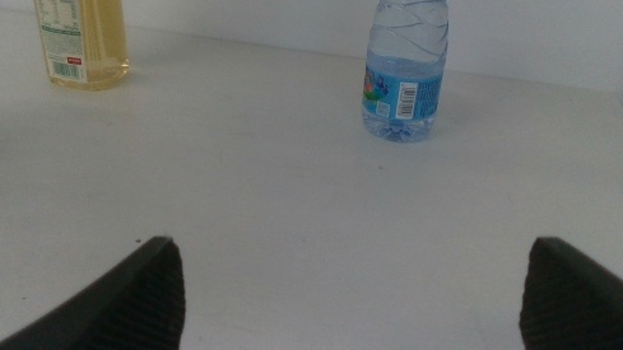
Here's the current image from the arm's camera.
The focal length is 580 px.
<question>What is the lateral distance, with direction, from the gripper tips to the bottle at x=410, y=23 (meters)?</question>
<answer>For the bottle at x=410, y=23: 0.057 m right.</answer>
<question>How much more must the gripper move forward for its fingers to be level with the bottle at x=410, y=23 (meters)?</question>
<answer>That'd be 0.345 m.</answer>
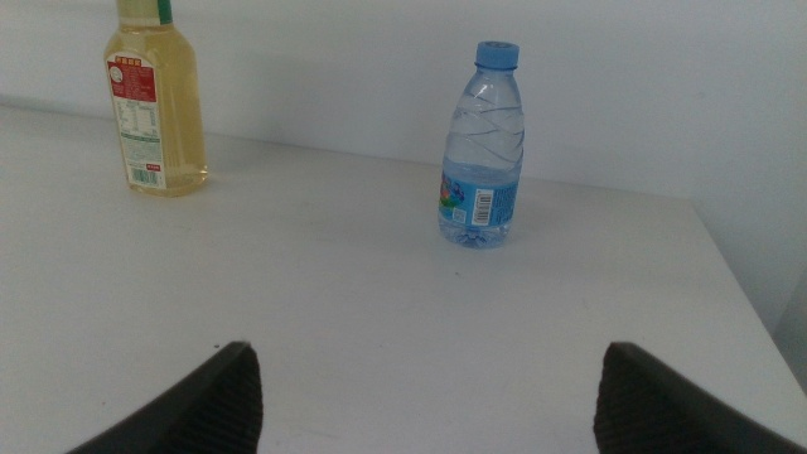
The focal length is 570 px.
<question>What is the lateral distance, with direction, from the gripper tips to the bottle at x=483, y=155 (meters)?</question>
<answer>For the bottle at x=483, y=155: 0.056 m right.</answer>
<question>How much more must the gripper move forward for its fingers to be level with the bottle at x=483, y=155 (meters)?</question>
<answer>That'd be 0.346 m.</answer>
